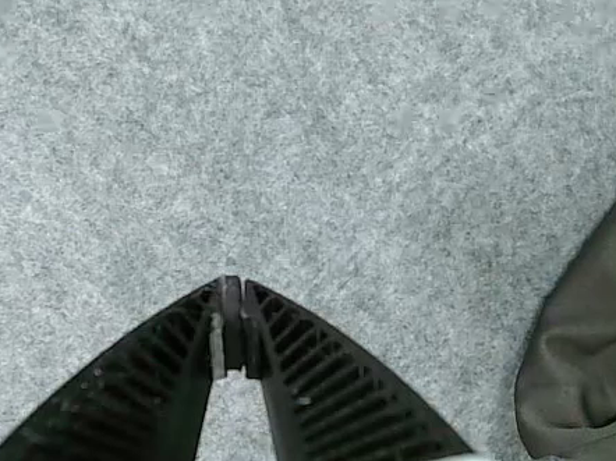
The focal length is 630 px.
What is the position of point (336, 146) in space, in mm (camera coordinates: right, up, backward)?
(12, 36, -269)

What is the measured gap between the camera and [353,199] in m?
0.274

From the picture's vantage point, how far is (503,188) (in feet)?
0.905

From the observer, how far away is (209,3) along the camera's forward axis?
0.257m

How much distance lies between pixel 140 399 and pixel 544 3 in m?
0.238

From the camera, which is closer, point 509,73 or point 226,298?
point 226,298

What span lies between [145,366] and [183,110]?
179mm

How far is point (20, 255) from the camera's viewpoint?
0.274 m

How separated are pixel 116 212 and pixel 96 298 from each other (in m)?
0.040

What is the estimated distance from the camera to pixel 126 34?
10.17 inches

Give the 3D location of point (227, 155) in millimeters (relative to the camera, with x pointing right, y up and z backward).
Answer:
(-34, 32, -268)

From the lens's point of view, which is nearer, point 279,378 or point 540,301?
point 279,378

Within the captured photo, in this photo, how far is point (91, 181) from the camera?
0.269 meters

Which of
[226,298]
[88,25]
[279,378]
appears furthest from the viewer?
[88,25]

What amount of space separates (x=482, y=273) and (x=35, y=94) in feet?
0.681

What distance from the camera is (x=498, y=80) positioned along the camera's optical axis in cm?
26.6

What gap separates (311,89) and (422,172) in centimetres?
5.9

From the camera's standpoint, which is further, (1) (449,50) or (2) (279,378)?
(1) (449,50)

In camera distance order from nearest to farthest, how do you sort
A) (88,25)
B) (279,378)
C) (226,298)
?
(279,378) → (226,298) → (88,25)

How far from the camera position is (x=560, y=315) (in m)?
0.283

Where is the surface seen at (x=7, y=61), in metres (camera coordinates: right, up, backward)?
(-0.127, 0.071, -0.259)

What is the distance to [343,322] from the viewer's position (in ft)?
0.932

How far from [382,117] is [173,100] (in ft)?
0.292
